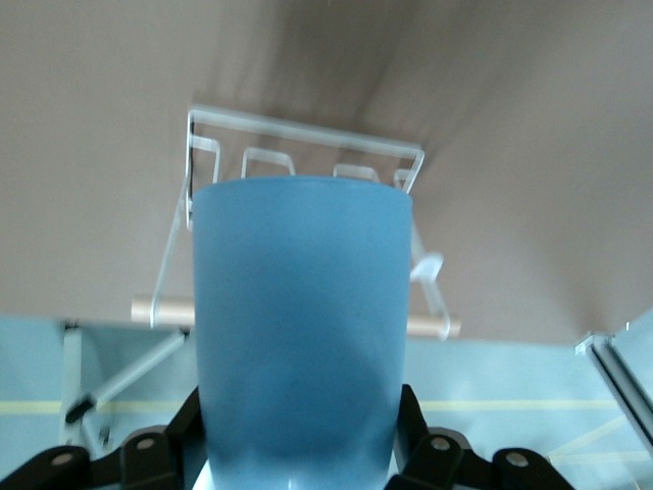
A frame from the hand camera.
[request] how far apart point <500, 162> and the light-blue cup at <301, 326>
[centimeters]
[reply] 40.5 cm
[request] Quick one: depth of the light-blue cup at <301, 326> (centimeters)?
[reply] 9.5 cm
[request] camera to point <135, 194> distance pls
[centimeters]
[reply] 40.1 cm
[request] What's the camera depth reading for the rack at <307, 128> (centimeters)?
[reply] 37.2 cm
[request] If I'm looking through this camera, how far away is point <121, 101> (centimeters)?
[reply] 33.2 cm
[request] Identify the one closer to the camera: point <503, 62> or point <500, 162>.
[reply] point <503, 62>
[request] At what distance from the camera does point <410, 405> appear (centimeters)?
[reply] 13.5 cm
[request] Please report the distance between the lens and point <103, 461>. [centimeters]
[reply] 11.0 cm
